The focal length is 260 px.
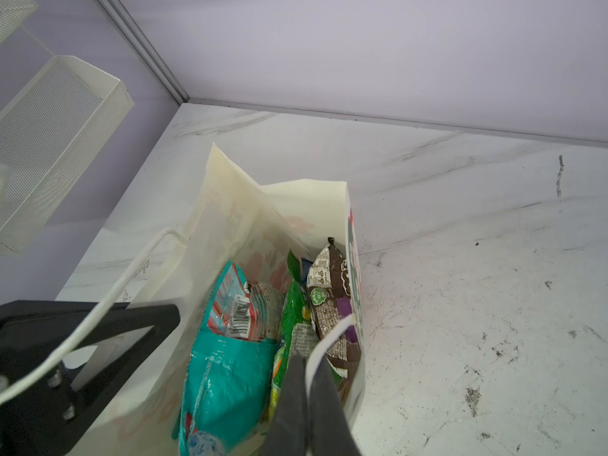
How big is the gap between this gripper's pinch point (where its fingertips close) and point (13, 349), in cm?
12.5

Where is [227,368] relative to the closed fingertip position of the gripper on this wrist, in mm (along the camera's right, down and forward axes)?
(-54, 45, 89)

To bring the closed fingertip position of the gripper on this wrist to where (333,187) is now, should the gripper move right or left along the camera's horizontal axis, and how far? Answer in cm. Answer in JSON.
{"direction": "right", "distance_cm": 2.5}

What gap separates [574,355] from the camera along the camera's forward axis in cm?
30.3

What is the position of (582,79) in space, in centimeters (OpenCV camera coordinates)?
(37.7, -18.9, 33.8)

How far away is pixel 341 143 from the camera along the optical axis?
0.510 meters

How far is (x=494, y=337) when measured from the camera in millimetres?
329

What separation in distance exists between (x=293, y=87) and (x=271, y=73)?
0.055 meters

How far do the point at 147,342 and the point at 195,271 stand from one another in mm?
49

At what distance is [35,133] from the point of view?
467 millimetres

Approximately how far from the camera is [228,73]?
0.592 meters

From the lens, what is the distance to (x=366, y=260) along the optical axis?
1.338ft

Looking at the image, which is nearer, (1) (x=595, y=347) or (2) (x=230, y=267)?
(2) (x=230, y=267)

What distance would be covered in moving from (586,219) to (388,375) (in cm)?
33.9

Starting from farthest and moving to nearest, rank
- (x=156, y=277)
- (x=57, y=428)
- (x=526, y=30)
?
(x=526, y=30), (x=156, y=277), (x=57, y=428)

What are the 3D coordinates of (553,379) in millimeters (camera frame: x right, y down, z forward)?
(291, 165, 301)

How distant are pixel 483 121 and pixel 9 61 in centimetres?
82.5

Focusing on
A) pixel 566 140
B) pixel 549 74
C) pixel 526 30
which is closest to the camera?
pixel 526 30

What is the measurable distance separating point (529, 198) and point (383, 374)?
324 millimetres

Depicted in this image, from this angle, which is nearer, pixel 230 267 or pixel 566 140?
pixel 230 267

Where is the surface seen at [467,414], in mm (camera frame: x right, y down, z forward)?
(194, 207, 308)

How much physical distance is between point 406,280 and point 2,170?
69.6cm

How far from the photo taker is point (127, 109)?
1.636 feet

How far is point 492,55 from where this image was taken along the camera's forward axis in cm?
35.6

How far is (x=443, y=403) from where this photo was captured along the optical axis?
317 mm

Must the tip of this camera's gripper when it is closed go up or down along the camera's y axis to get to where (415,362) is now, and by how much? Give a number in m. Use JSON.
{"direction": "down", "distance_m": 0.118}

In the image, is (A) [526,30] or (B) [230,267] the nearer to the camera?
(B) [230,267]
